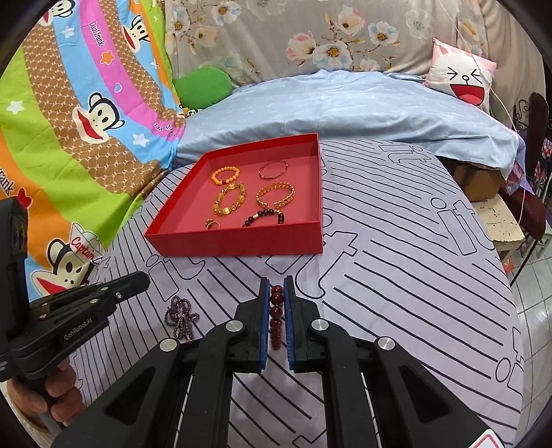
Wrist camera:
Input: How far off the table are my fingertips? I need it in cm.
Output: 7.9
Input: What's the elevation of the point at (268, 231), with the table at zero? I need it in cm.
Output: 4.4
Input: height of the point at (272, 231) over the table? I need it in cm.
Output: 4.4
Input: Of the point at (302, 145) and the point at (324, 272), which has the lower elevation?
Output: point at (324, 272)
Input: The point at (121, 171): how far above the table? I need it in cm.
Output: 7.8
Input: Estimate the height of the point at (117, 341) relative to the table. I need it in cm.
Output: 0.0
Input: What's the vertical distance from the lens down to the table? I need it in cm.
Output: 19.5
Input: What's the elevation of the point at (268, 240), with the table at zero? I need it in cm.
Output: 3.1
